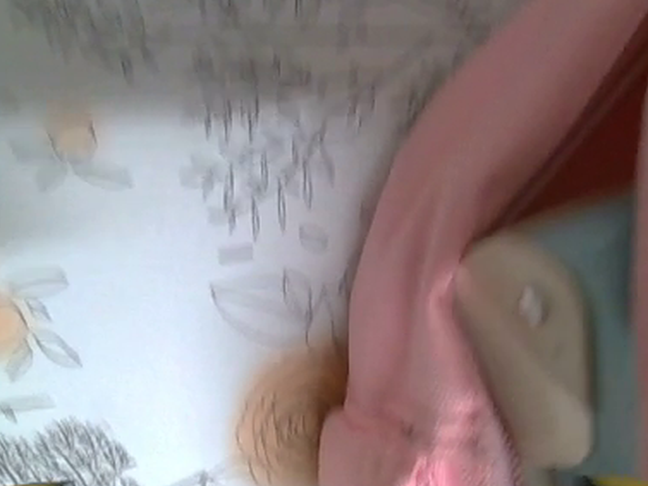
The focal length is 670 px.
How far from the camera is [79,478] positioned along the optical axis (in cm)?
14.6

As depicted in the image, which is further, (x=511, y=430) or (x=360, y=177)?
(x=360, y=177)

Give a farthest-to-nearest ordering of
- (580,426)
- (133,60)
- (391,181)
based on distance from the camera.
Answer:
1. (391,181)
2. (133,60)
3. (580,426)

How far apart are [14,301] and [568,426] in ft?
0.35

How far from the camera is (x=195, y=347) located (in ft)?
0.49

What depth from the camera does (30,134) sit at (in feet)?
0.43

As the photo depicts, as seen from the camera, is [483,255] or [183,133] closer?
[483,255]

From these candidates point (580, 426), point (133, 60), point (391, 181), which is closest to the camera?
point (580, 426)

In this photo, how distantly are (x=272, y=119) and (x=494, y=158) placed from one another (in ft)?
0.16

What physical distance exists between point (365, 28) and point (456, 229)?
5.4cm

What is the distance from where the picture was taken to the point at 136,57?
0.445 feet

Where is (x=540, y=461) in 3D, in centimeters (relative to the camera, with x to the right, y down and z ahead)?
(3.9, 4.0, 12.0)

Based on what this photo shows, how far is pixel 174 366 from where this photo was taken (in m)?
0.15

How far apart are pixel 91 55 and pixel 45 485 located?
0.08 meters

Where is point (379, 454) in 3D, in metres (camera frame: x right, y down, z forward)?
(0.011, 0.044, 0.137)

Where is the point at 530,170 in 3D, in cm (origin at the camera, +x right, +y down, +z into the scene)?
(4.0, -1.4, 13.1)

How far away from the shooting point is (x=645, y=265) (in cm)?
9.8

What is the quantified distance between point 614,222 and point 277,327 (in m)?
0.08

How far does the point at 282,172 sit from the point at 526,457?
0.08 meters

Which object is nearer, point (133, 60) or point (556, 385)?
point (556, 385)

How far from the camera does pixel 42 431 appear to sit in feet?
0.46

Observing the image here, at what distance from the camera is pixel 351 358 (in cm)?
15.6

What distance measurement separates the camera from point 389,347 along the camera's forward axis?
0.468 ft
